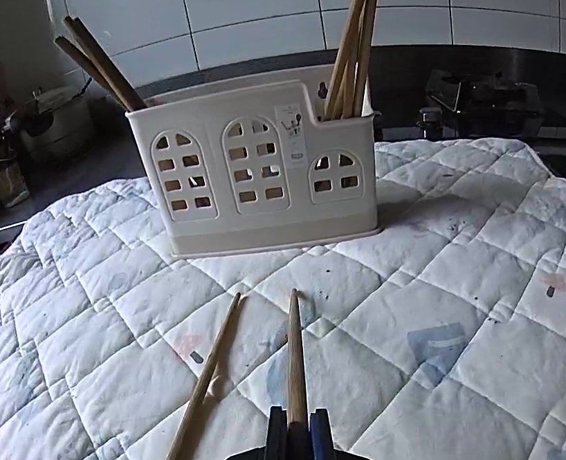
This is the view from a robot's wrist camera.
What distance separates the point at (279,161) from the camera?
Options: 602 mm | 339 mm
339 mm
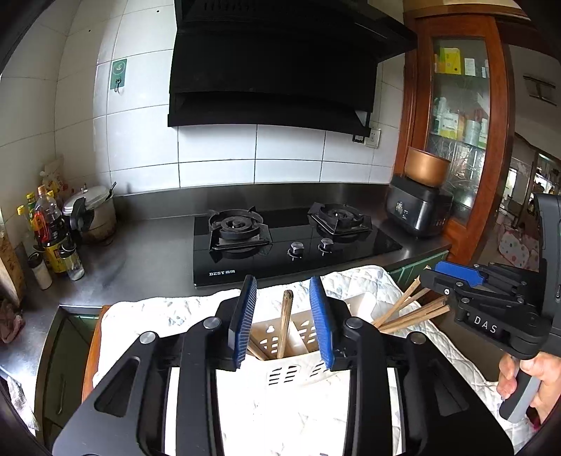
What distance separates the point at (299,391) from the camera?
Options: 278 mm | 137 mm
278 mm
